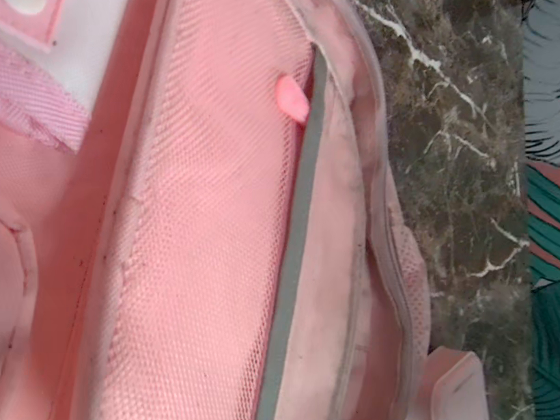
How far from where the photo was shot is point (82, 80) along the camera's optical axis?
0.119 meters

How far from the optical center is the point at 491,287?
58.1 cm

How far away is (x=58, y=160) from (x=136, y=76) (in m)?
0.039

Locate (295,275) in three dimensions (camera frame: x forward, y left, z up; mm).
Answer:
(200, -4, -25)

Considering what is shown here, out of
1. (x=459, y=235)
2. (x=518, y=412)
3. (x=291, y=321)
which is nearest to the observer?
(x=291, y=321)

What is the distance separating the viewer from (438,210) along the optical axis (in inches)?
19.32

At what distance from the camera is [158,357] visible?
138 millimetres

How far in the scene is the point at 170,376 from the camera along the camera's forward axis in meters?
0.142

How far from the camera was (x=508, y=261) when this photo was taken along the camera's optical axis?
624 millimetres

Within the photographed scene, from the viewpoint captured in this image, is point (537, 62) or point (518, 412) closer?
point (518, 412)

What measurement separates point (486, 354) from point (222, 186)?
476 mm

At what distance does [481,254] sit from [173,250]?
1.564 feet

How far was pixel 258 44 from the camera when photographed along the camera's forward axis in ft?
0.622

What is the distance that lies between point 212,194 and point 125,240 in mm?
43

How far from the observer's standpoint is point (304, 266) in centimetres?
20.6

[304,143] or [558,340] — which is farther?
[558,340]

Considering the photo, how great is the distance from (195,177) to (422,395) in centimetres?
31.7

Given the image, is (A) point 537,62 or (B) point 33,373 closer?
(B) point 33,373

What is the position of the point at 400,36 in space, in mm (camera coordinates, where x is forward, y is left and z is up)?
(450, -92, 136)

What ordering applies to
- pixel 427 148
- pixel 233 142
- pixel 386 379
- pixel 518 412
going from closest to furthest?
1. pixel 233 142
2. pixel 386 379
3. pixel 427 148
4. pixel 518 412

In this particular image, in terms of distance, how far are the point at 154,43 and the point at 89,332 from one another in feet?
0.278

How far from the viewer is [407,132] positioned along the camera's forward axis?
1.477ft

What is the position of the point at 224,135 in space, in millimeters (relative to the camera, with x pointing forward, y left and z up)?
(167, 20, 25)
